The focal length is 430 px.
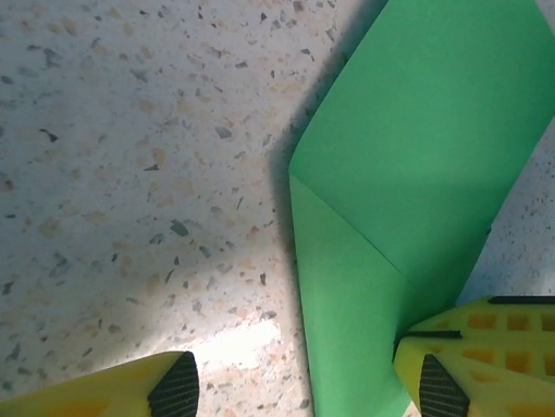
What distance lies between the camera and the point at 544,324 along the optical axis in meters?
0.142

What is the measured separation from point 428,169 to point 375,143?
2.6 centimetres

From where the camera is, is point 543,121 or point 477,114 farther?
point 543,121

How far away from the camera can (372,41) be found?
0.128 meters

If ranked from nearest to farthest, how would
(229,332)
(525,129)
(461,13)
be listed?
(229,332)
(461,13)
(525,129)

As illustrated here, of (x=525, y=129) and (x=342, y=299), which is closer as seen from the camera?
(x=342, y=299)

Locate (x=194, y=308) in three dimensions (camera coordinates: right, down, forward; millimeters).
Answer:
(-22, 26, 111)

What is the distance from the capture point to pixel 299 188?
0.402 feet

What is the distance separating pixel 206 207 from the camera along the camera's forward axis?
0.109m

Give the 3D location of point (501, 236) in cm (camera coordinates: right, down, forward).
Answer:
(10.2, 1.3, 18.6)

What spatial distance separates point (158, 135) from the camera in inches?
3.96

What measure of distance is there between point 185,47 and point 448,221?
111mm

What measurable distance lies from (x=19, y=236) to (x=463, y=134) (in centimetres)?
14.0

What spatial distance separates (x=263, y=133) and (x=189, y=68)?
0.082 ft

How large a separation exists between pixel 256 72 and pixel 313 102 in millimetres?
20

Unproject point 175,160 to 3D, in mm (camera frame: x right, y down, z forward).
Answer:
(-24, -11, 104)

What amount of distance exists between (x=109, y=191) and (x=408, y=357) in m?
0.114

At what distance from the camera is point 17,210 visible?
3.47 inches

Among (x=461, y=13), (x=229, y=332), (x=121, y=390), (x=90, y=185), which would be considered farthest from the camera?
(x=461, y=13)

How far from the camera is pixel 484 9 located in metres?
0.143

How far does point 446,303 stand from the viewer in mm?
168

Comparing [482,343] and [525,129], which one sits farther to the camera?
[525,129]

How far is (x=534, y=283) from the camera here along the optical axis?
21.1cm
